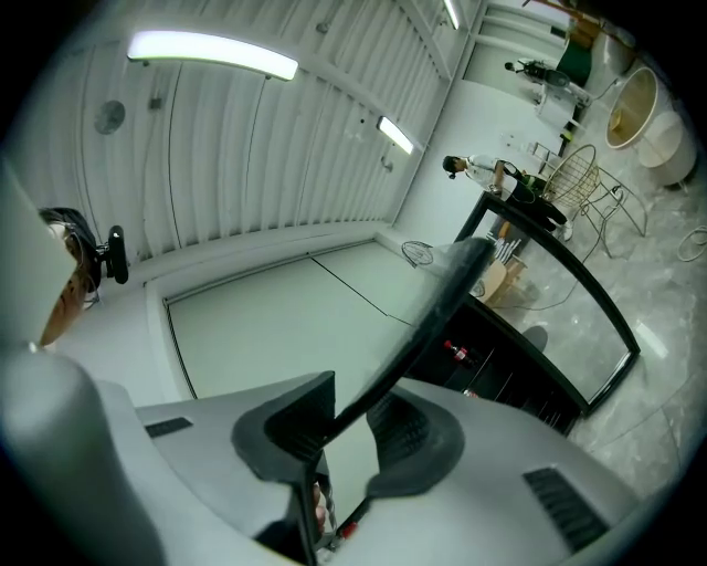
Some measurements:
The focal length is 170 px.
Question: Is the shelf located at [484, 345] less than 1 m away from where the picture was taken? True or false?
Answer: true

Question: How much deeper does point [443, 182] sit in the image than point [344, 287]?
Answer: 1.01 m.

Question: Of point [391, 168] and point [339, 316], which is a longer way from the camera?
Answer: The more distant is point [391, 168].

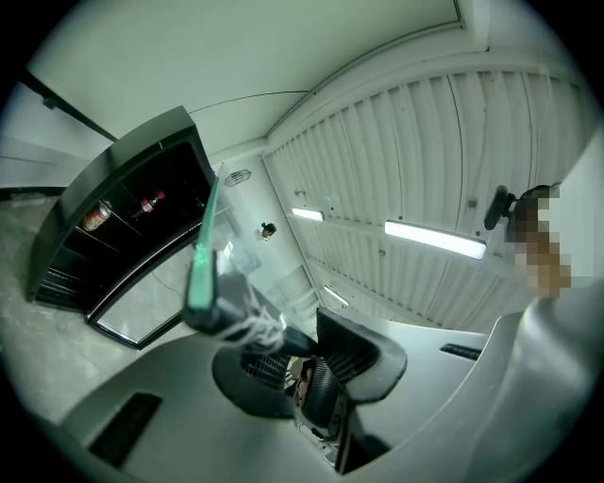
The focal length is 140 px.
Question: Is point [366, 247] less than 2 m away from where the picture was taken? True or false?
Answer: false

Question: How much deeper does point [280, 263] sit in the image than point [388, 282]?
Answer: 2.20 m.

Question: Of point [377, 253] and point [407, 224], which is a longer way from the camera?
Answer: The more distant is point [377, 253].

